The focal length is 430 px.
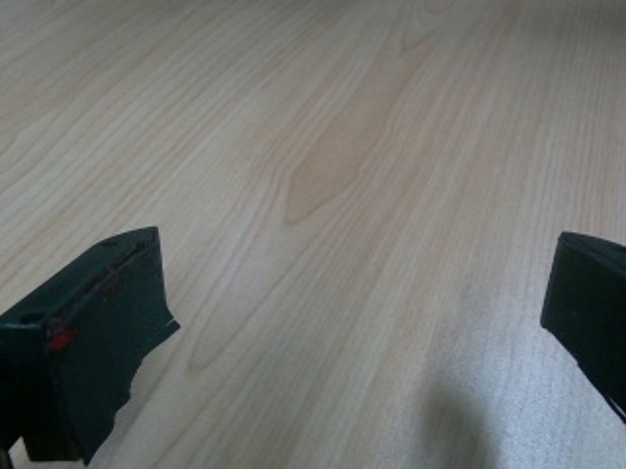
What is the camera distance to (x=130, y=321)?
0.080 m

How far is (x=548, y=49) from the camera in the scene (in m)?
0.222

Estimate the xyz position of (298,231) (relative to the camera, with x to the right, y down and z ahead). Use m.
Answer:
(-0.005, -0.001, 0.151)

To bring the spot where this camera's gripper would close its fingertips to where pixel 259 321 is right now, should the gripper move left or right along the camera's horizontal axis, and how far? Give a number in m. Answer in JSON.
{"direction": "left", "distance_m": 0.027}

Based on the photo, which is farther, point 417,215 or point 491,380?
point 417,215

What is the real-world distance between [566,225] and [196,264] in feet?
0.429

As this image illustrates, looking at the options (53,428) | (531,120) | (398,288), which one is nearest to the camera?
(53,428)

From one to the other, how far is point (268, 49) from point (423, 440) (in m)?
0.197

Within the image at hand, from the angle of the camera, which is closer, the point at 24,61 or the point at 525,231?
the point at 525,231

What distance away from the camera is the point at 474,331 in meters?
0.127

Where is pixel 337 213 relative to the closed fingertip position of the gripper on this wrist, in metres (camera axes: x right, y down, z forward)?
(-0.001, -0.015, 0.042)

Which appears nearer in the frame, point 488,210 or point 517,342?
point 517,342

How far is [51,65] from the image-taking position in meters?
0.220

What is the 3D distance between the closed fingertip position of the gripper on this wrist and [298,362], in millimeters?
34

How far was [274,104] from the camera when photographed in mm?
196

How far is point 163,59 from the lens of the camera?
22.1 centimetres

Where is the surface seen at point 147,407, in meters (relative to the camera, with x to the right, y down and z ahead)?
(-0.045, 0.047, 0.115)

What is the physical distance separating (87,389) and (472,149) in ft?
0.527

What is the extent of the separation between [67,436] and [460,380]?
0.096 meters

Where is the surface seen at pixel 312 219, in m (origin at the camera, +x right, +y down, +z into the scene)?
(0.000, -0.005, 0.154)

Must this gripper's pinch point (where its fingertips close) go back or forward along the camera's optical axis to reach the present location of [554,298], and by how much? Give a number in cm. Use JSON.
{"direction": "back", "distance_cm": 2.3}

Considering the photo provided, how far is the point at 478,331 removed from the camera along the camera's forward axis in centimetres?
12.7

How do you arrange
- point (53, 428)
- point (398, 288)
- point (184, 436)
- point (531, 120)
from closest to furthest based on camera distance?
point (53, 428)
point (184, 436)
point (398, 288)
point (531, 120)

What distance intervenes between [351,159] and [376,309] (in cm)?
6.8

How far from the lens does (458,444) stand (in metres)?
0.109

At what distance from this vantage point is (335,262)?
14.3 centimetres

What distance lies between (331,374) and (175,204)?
86 mm
